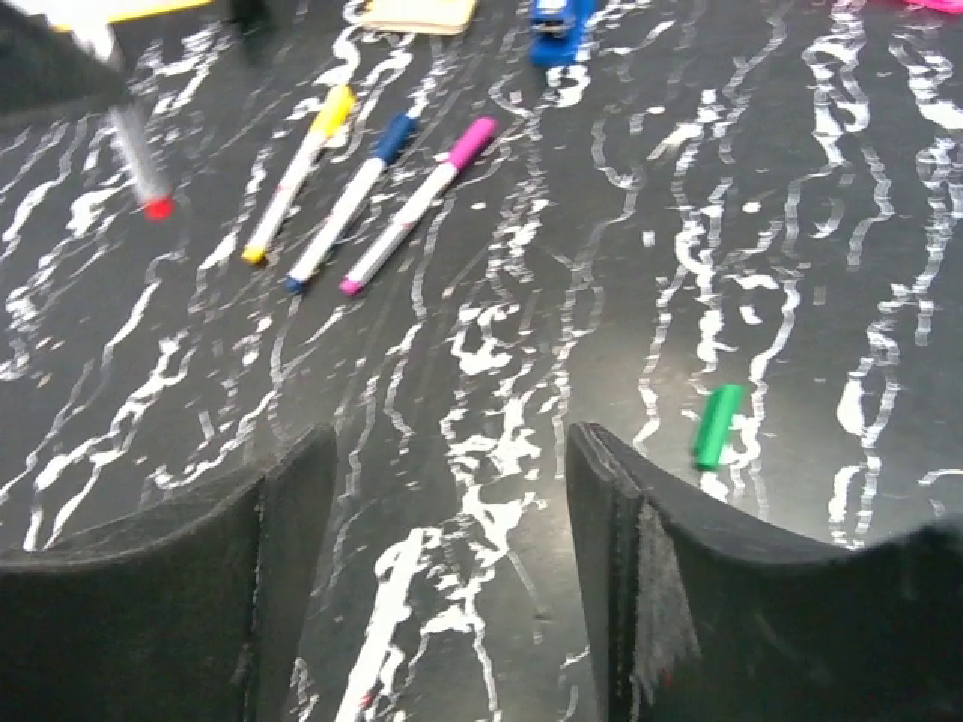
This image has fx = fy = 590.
Relative to the purple cap located at [479, 134], is the gripper on the right?

no

Is the claw currently positioned right of the blue cap located at [402, 124]?

yes

